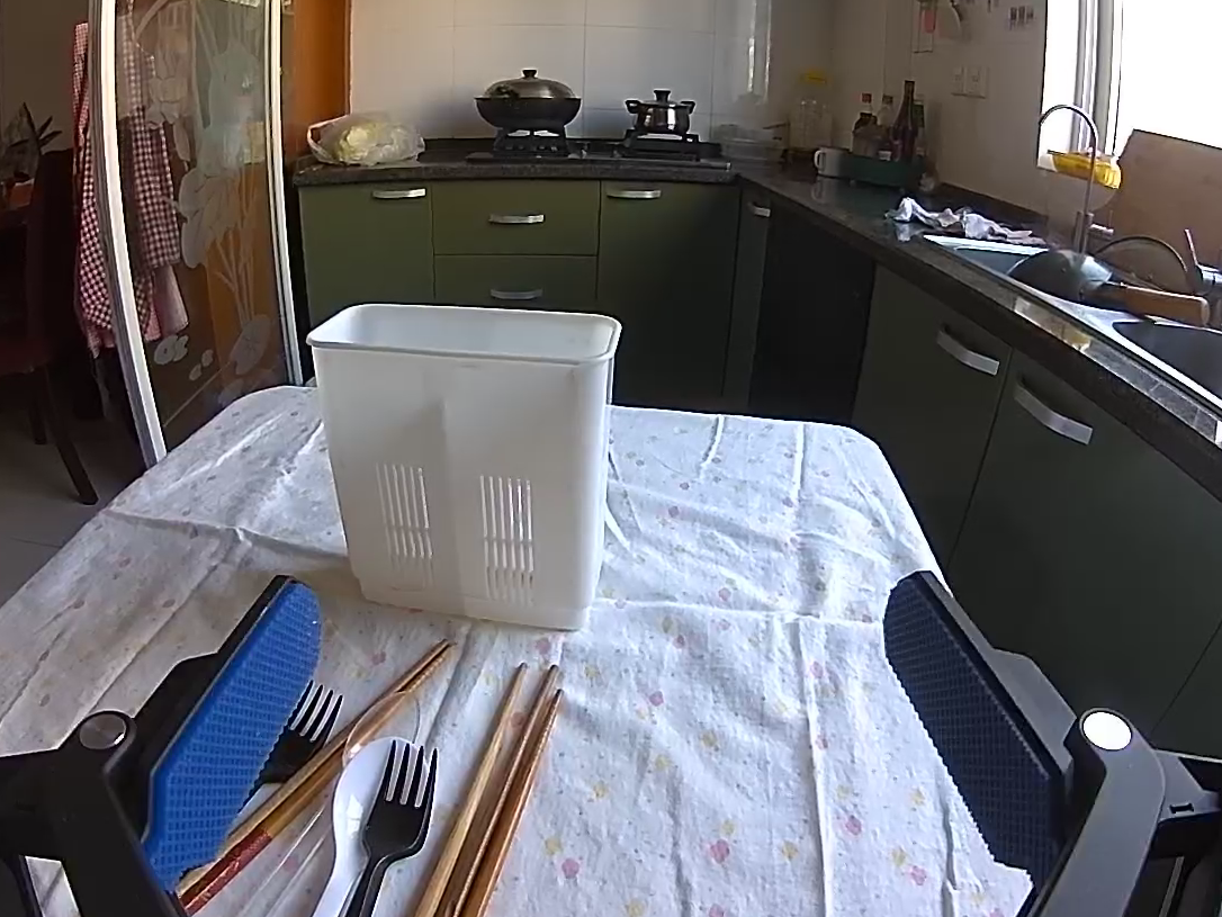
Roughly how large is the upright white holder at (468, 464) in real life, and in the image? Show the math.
Physical size: about 16.5 cm
Edges: (444, 615), (468, 307)
Size in the image = sqrt((468 - 444)^2 + (615 - 307)^2) = 309 px
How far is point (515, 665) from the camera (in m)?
0.33
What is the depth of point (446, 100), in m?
2.23
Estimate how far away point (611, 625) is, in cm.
36.4
